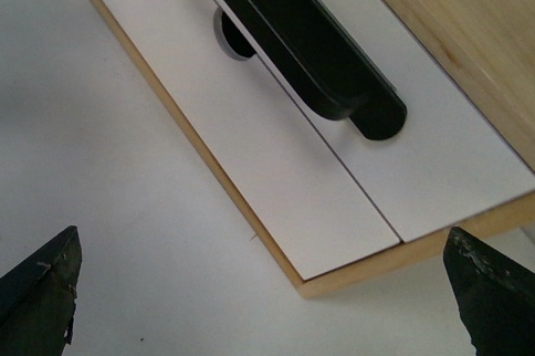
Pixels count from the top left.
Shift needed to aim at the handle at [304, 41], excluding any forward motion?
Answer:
Right 3.4 centimeters and up 0.4 centimeters.
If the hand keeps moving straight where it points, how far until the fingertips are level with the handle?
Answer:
About 13.4 centimeters.
